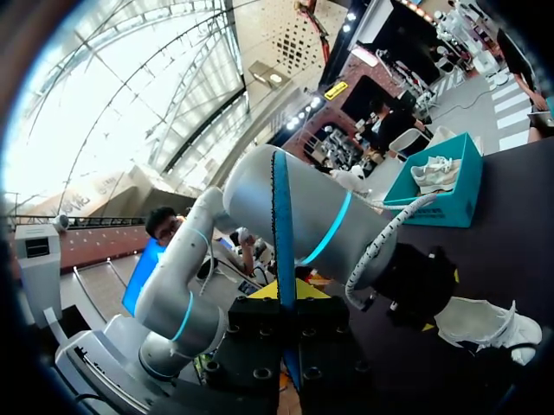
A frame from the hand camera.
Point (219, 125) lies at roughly 237.0 inches from the camera.
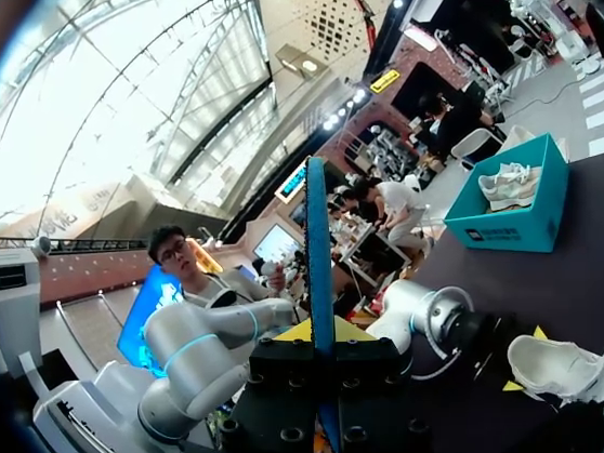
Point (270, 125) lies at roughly 264.8 inches from the camera.
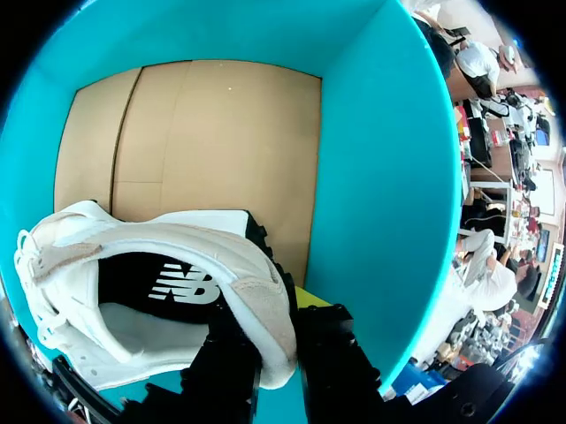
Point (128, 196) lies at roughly 5.4 inches from the camera.
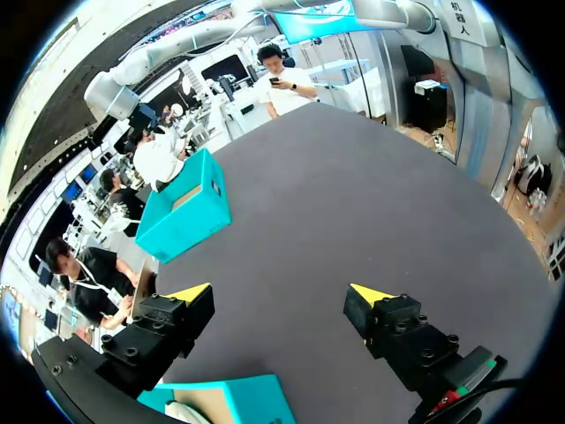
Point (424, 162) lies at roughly 15.5 inches from the camera.
